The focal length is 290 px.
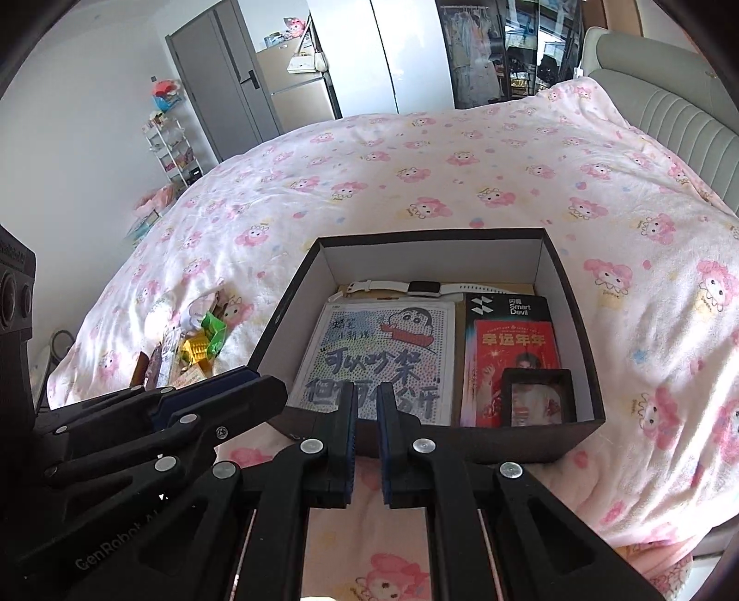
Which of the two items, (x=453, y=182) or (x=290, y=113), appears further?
(x=290, y=113)

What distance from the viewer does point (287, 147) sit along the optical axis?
0.935 meters

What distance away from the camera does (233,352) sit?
0.401 m

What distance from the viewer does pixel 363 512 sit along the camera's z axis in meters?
0.216

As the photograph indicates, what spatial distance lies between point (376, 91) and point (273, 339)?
190.3 cm

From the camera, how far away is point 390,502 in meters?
0.065

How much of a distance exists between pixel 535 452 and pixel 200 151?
3.155m

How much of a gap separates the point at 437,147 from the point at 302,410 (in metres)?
0.788

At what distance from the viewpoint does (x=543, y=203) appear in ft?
1.486

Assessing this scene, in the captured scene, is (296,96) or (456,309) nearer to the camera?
(456,309)

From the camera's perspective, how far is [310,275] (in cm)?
35.6

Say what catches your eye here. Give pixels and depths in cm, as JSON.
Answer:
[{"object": "black box", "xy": [493, 447], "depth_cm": 18.4}, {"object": "white watch", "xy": [423, 288], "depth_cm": 36.7}, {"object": "cartoon bead sheet", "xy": [379, 361], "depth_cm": 29.8}, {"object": "Smart Devil pack", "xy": [519, 307], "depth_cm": 29.4}, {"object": "bed", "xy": [416, 176], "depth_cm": 60.1}]

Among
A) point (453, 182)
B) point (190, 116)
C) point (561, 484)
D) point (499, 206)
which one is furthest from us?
point (190, 116)

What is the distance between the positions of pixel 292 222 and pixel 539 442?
579 mm

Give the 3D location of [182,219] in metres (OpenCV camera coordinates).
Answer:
(-0.629, -0.334, 0.794)

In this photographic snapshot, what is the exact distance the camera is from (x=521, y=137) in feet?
2.185

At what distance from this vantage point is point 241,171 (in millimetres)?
950

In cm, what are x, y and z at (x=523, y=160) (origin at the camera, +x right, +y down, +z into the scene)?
(40.9, -40.5, 57.6)
